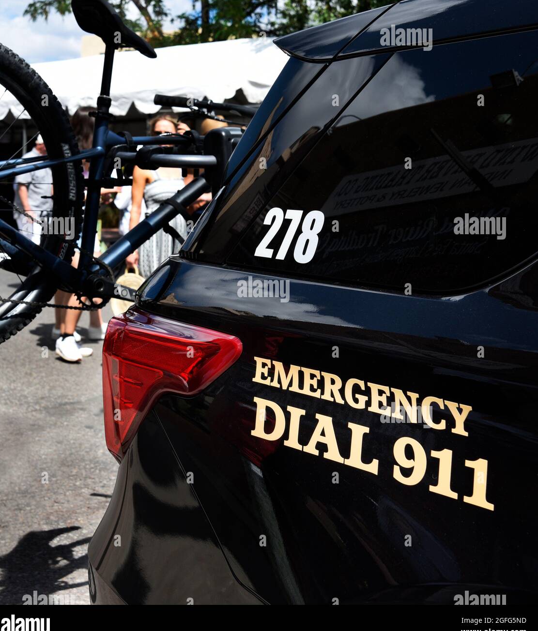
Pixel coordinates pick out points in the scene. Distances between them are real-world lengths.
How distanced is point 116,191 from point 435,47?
5174mm

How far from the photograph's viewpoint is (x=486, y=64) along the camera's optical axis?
124cm

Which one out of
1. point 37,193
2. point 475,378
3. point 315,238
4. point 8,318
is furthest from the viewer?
point 37,193

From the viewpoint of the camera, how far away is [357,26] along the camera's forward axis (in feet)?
4.69

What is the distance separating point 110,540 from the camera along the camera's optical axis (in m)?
1.59

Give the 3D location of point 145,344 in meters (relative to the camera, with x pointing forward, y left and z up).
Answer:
(1.49, 0.25, -0.06)

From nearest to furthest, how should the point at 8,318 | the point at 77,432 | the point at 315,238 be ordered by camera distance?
the point at 315,238
the point at 8,318
the point at 77,432

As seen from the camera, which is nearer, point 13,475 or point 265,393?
point 265,393

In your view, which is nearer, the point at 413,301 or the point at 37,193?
the point at 413,301

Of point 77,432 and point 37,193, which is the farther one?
point 37,193

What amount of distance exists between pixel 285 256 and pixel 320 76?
0.35 meters

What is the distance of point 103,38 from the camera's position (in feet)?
9.40

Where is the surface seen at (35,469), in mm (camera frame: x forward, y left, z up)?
(3919, 1228, -811)

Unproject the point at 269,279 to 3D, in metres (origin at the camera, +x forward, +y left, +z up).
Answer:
(1.41, 0.00, 0.07)

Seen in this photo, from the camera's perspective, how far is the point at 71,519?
3.35m

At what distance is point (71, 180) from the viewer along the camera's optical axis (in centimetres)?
277

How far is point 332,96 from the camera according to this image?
139 cm

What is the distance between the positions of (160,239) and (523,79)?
373cm

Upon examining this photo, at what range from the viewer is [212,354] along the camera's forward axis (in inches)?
54.4

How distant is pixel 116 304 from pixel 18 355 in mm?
1559

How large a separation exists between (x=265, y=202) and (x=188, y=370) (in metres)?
0.35

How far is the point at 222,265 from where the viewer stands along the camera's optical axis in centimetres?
149

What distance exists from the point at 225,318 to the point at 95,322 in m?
5.92
